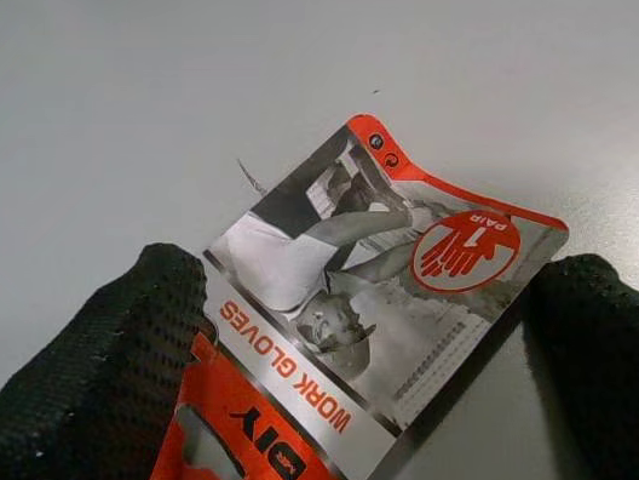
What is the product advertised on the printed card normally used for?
Protecting hands during work
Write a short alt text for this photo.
Work gloves label between black gripper fingers
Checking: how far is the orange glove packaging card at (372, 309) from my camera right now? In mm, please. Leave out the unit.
111
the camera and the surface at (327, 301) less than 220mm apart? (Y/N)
Y
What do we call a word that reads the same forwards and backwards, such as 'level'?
A palindrome
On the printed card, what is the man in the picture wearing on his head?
A hard hat
